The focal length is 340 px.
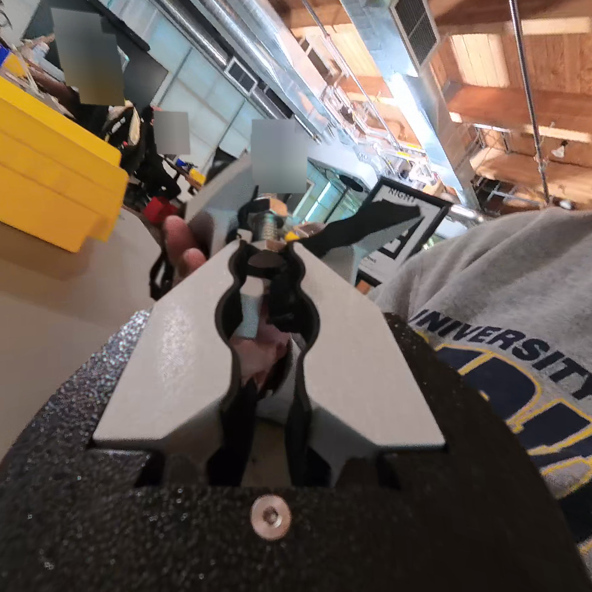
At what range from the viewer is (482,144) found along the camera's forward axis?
465.9cm

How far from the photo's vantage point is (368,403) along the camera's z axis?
0.073m

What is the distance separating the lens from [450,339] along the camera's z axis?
0.315 metres

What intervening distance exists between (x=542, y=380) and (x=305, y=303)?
9.32 inches

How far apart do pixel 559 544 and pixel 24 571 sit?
0.075m

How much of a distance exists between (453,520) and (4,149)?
37.7cm

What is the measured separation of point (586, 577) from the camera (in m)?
0.053

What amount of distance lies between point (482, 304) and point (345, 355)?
281mm

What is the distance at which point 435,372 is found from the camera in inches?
3.20

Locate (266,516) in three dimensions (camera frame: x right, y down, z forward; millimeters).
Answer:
(-5, 33, 53)

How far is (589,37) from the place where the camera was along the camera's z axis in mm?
2850

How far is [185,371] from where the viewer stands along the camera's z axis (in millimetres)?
76

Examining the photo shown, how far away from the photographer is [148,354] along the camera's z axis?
7.9cm

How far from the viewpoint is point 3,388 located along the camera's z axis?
0.160m

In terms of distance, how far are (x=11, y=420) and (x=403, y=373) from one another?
0.173 m

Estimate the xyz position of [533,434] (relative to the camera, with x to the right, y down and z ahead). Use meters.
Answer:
(0.151, 0.088, 0.239)

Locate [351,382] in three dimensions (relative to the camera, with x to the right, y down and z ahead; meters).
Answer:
(0.012, 0.019, 0.077)
